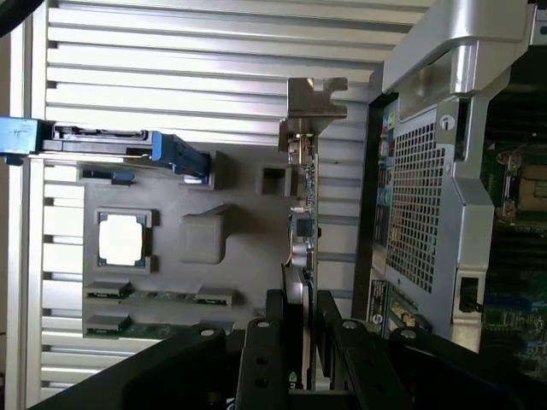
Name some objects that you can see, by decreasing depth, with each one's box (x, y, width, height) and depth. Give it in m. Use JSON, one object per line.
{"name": "gray foam tray", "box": [83, 144, 213, 186], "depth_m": 0.349}
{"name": "green circuit board", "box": [86, 323, 101, 17], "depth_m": 0.340}
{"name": "green circuit board", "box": [87, 290, 141, 17], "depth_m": 0.336}
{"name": "cpu processor", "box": [96, 208, 59, 65], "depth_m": 0.332}
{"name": "green circuit board", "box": [480, 142, 67, 240], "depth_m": 0.328}

